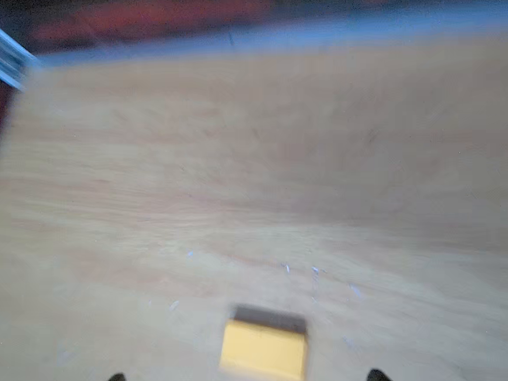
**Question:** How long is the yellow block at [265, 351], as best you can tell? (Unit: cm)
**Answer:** 6.3cm

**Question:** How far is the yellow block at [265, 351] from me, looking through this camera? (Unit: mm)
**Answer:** 221mm

